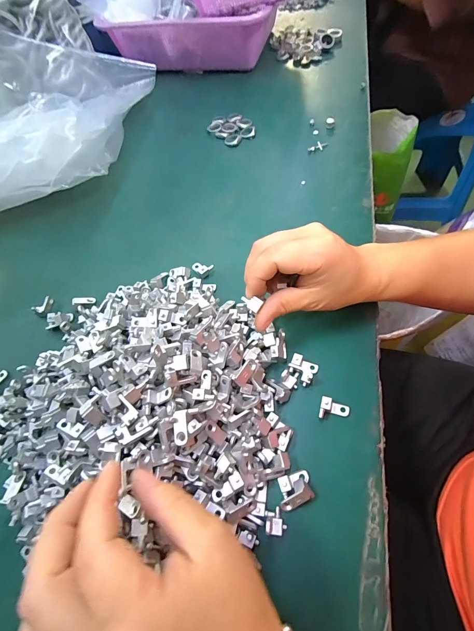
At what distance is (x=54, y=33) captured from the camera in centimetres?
45.5

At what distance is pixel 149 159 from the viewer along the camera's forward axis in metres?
0.451

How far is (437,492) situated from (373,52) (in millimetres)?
871

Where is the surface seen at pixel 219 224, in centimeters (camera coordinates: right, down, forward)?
(-2.2, -11.2, 37.7)

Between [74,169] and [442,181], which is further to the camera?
[442,181]

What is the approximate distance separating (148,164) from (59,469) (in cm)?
39.8

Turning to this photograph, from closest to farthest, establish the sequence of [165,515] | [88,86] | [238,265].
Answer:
[165,515]
[238,265]
[88,86]

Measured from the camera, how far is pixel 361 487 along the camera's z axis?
0.751ft

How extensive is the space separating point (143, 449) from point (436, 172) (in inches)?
61.29

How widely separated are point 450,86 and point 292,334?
0.857 metres

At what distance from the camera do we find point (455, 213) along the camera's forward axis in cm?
101.9

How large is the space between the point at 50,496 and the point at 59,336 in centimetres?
15.6

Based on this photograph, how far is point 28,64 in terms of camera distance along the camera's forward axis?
1.456 feet

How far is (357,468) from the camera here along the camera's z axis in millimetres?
235

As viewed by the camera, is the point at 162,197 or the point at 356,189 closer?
the point at 356,189

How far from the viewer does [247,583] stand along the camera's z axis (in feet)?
0.498

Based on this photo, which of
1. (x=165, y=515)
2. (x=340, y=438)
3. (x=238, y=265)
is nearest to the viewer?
(x=165, y=515)

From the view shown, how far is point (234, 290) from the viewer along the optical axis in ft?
1.055

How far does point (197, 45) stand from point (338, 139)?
0.304 metres

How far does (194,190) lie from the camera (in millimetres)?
414

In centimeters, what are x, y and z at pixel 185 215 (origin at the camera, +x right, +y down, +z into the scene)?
(-6.7, -12.9, 39.9)

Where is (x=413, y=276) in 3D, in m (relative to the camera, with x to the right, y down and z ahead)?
(0.148, -0.032, 0.260)

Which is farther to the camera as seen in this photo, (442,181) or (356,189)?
(442,181)
